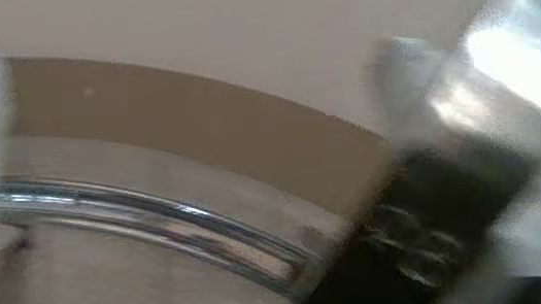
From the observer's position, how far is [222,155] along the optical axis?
156 mm

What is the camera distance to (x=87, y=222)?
141 millimetres

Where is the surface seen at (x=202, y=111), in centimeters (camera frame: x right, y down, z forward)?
(-1.7, -1.0, 16.4)

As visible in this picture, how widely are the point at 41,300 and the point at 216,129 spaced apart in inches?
2.24

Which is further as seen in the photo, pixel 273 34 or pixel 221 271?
pixel 273 34

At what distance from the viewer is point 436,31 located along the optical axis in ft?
0.688

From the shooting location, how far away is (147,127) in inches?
6.19

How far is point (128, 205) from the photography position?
0.468 ft

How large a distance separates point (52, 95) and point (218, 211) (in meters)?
0.051

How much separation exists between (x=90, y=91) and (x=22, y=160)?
0.090 feet

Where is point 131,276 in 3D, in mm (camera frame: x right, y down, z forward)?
(-29, 26, 137)

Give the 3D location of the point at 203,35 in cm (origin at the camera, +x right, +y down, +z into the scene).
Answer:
(-1.9, -3.3, 18.8)

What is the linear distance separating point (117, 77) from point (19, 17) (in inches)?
1.57

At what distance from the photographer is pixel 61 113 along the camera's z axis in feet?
0.504

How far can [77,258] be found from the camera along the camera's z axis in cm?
13.7

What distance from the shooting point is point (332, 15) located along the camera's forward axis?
202 mm

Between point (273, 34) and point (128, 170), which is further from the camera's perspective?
point (273, 34)

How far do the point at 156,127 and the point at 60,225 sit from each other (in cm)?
3.3

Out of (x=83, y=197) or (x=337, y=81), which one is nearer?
(x=83, y=197)

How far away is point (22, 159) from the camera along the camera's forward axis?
14.2 cm

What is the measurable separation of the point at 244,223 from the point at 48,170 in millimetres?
44
